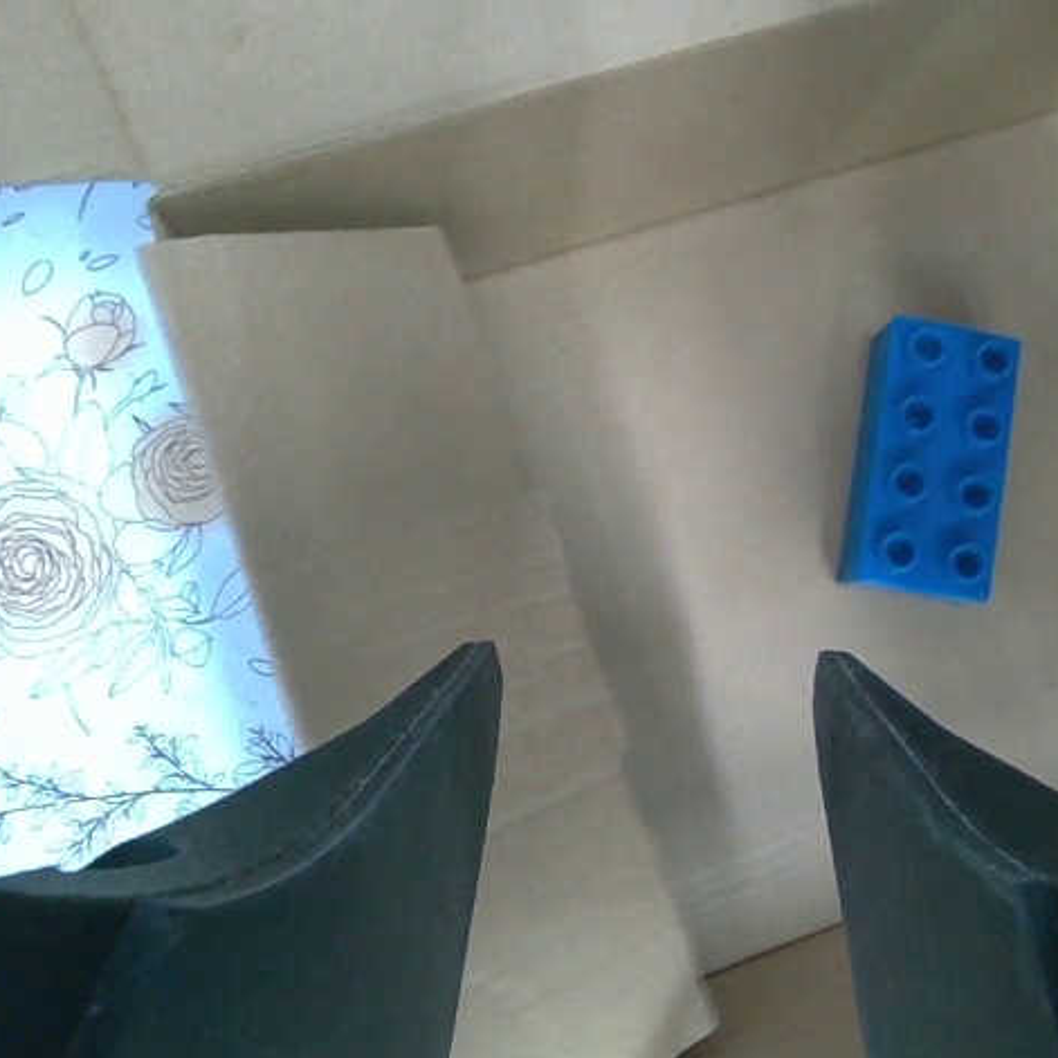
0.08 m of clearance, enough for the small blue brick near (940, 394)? Yes.
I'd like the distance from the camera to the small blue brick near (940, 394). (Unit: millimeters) About 228 mm.
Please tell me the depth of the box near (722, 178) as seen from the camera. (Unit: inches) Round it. About 9 in.
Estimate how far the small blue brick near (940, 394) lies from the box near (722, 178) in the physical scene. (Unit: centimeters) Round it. About 7 cm.
